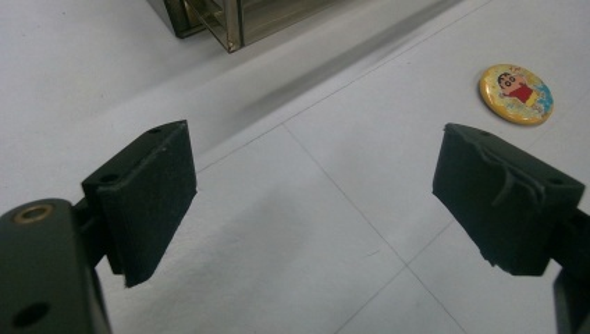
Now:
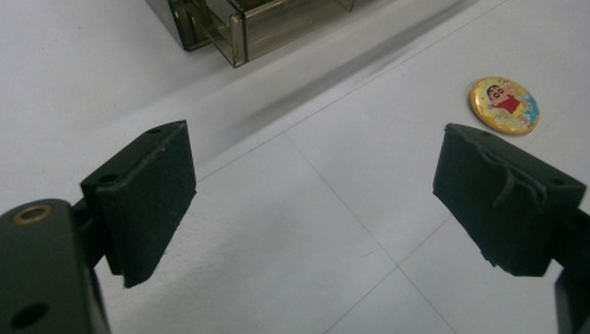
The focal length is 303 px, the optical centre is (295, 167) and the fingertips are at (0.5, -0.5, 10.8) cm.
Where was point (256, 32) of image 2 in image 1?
[254, 18]
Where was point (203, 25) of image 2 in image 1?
[198, 10]
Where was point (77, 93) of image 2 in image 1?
[60, 83]
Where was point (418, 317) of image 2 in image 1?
[428, 320]
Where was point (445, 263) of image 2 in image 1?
[456, 262]
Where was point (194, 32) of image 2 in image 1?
[186, 18]
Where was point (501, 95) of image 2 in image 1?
[513, 84]
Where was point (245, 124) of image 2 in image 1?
[242, 115]
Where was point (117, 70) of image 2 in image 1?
[104, 58]
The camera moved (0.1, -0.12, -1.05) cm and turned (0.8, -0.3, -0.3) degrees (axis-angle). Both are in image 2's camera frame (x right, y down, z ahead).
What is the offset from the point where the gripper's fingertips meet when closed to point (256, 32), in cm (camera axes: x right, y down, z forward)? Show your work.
In image 1: (254, 18)
Lens distortion: small
Without the rotation = (254, 18) rotated by (-0.8, 0.3, 0.3) degrees = (257, 23)
Parallax in y = 23 - 32 = -9 px, too small to triangulate
Depth by eye ≈ 14.3 cm
Right of the camera = (x - centre x) × depth / focal length = (256 - 295) × 14.3 / 303 = -1.8 cm
Down from the camera = (y - centre y) × depth / focal length = (32 - 167) × 14.3 / 303 = -6.4 cm
Offset = (right, down, depth) - fingertips = (-1.8, -6.4, 14.3) - (0.5, -0.5, 10.8) = (-2.3, -5.9, 3.5) cm
Is that point where the fingertips would close? no
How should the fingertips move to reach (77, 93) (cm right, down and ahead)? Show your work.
In image 1: (60, 83)
Lens distortion: small
Without the rotation = (60, 83) rotated by (-0.8, 0.3, 0.3) degrees = (64, 87)
Parallax in x = 64 - 77 = -13 px
Pixels from centre = 64 - 295 = -231 px
Depth = (focal length × move right - pixels from centre × move ahead) / parallax = (303 × 0.1 - (-231) × (-1.05)) / (-13) = (30.3 - 242.55) / (-13) = -212.25 / (-13) = 16.3 cm
Right of the camera = (x - centre x) × depth / focal length = (77 - 295) × 16.3 / 303 = -11.7 cm
Down from the camera = (y - centre y) × depth / focal length = (93 - 167) × 16.3 / 303 = -4.0 cm
Offset = (right, down, depth) - fingertips = (-11.7, -4.0, 16.3) - (0.5, -0.5, 10.8) = (-12.2, -3.5, 5.5) cm
Is that point where the fingertips would close? no
